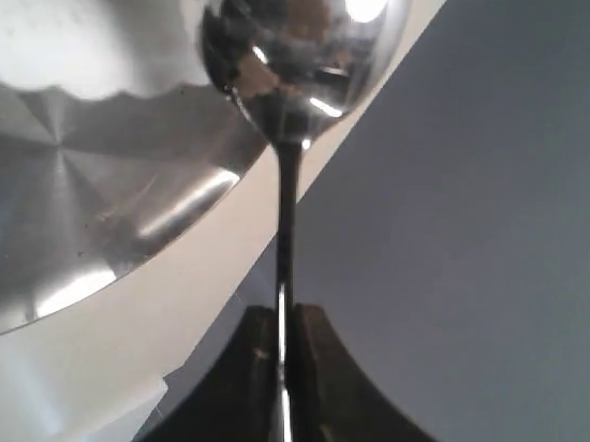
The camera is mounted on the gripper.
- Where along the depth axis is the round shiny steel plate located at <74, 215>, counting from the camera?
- 275 mm.
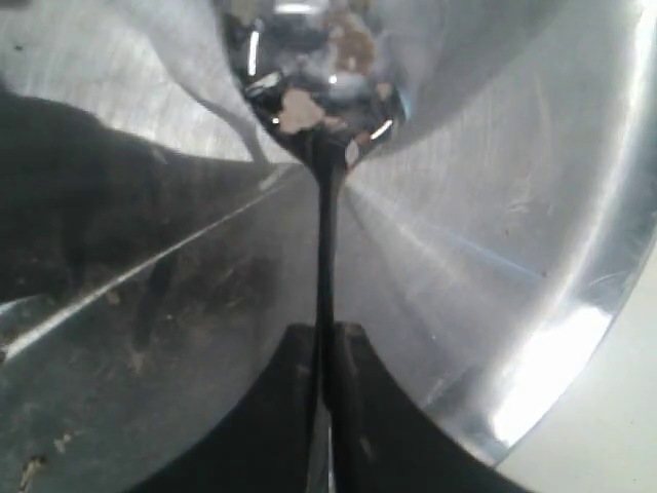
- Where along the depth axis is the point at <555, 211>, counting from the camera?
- 172 mm.
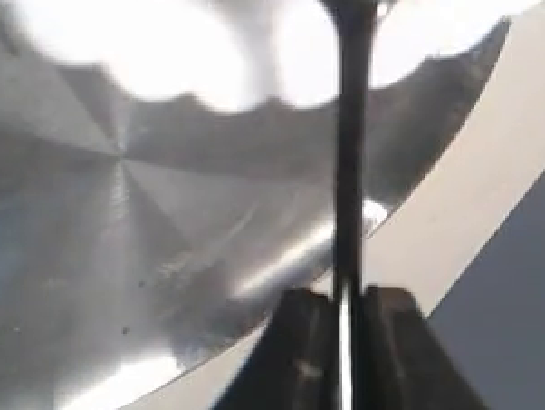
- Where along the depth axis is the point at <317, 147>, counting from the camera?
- 302 mm.
